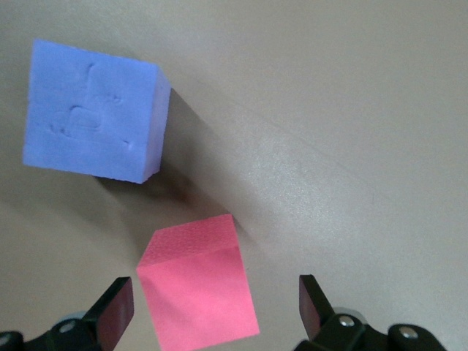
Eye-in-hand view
How far into the scene is the red block at pixel (198, 293), counting from the camera? (Unit: mm) Digits only.
150
Q: lateral offset of the red block at pixel (198, 293) from the end effector's fingertips. (Unit: mm) Digits only. Positive means right.
-9
From the hand camera, give the red block at pixel (198, 293)'s vertical offset from the gripper centerline. (Unit: mm) Digits only. Positive means up.
-1
